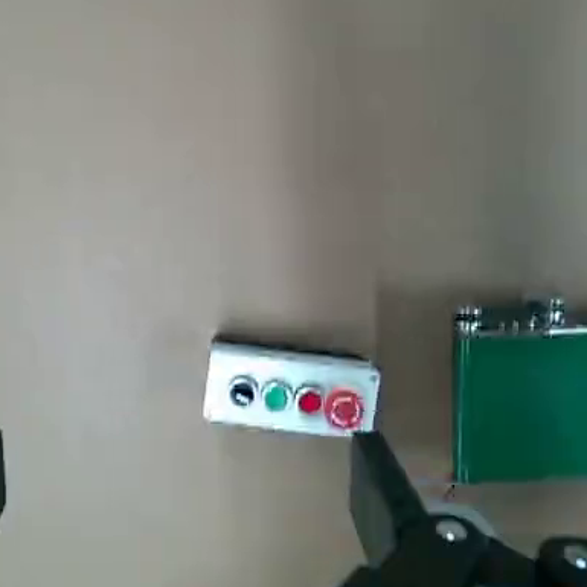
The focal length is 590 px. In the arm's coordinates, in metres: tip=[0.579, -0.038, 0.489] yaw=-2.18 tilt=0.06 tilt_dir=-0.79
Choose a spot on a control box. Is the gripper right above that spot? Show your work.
Control box: at (276, 389)
Where the gripper would land: (208, 266)
Error right in the image ≈ 0.068 m
Error up in the image ≈ -0.115 m
Image right, in the arm's axes = (cos(yaw), sin(yaw)) = (cos(-2.18), sin(-2.18)) = (-0.572, -0.820)
Image up, in the arm's axes = (-sin(yaw), cos(yaw)) = (0.820, -0.572)
Move = error right × image right + error up × image up = 0.068 × (-0.572, -0.820) + (-0.115) × (0.820, -0.572) = (-0.133, 0.010) m
Target = tip + move = (0.579, -0.038) + (-0.133, 0.010) = (0.446, -0.028) m
Length of the move = √((-0.133)² + 0.010²) = 0.133 m
Lined up (within 0.02 m)? 0.133 ≥ 0.02, so no
